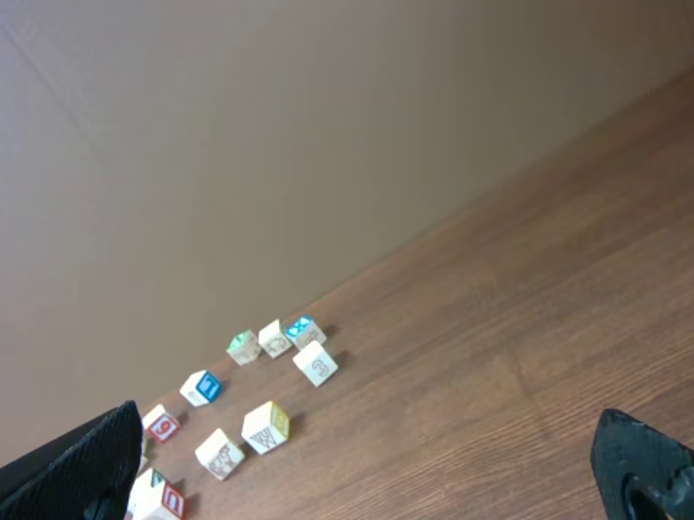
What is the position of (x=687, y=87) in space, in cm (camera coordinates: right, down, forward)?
(39.9, -20.2, 52.6)

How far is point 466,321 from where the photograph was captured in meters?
0.42

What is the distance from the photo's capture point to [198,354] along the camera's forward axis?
68.6cm

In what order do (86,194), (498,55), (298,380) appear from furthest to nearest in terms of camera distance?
(86,194)
(498,55)
(298,380)

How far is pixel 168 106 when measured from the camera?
55.8 centimetres

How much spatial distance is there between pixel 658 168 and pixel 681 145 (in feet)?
0.12

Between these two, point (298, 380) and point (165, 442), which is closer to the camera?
point (298, 380)

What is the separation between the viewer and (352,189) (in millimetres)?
604

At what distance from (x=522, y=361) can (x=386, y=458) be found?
0.12 metres

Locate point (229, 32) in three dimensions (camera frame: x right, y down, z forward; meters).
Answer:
(-0.132, -0.256, 0.531)

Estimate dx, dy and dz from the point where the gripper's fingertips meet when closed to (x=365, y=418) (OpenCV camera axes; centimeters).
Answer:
(1.2, 10.0, 30.3)

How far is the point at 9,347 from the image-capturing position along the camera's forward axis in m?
0.67

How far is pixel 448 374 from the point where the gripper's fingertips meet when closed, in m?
0.30

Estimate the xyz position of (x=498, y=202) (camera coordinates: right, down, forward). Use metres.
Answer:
(0.188, -0.071, 0.576)

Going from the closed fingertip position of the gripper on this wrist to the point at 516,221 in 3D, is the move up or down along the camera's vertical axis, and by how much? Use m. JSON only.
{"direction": "up", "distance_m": 0.077}

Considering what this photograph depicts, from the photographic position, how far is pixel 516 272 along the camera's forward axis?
437 mm

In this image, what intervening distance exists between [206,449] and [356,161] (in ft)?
1.20

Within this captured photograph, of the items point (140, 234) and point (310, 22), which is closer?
point (310, 22)

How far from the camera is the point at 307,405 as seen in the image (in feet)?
1.51

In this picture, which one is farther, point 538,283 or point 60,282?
point 60,282

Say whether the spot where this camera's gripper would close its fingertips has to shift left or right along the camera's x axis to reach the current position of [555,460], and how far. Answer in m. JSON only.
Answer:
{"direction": "right", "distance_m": 0.119}

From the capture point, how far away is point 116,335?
0.67 m

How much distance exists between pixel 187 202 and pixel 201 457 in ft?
1.02

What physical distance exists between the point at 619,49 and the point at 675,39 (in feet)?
0.23

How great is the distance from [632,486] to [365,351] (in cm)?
40.6

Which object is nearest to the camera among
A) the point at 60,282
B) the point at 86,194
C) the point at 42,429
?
the point at 86,194

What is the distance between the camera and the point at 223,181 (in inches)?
23.39
